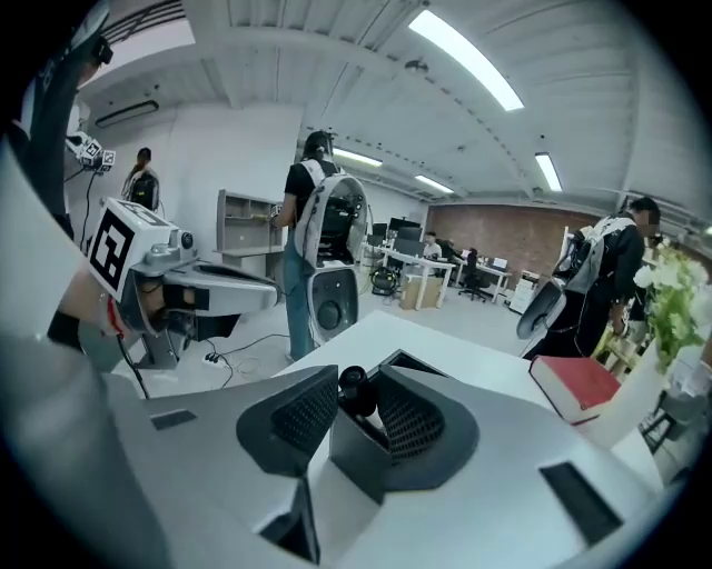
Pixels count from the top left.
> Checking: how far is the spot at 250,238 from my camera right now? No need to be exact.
179 cm
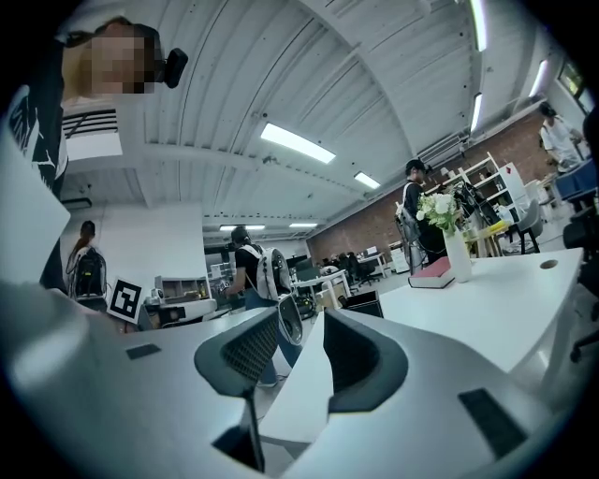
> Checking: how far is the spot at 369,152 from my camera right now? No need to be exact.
261 cm
